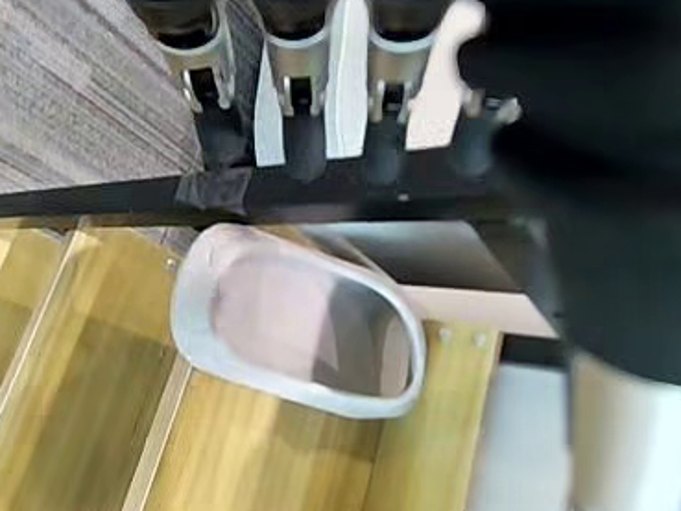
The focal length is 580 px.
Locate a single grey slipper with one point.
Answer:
(303, 325)

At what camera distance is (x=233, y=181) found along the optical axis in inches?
11.86

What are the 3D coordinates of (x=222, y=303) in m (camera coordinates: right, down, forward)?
(-0.056, 0.023, 0.277)

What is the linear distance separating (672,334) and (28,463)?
0.46m

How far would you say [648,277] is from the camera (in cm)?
5.7

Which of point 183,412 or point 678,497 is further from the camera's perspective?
point 183,412

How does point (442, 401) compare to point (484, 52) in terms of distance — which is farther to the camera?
point (442, 401)

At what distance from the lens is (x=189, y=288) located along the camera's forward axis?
0.911 ft

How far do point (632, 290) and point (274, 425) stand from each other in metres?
0.30

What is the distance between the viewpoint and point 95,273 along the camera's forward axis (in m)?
0.44

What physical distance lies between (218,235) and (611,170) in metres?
0.25

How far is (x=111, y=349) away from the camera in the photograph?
44.8cm

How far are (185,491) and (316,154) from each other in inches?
8.33

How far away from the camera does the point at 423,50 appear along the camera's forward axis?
13.2 cm

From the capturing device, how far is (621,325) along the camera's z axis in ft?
0.20

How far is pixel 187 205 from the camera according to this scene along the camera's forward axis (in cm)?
31.4

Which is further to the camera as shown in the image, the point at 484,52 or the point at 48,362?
the point at 48,362

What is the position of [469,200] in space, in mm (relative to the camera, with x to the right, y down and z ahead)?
(49, -21, 212)
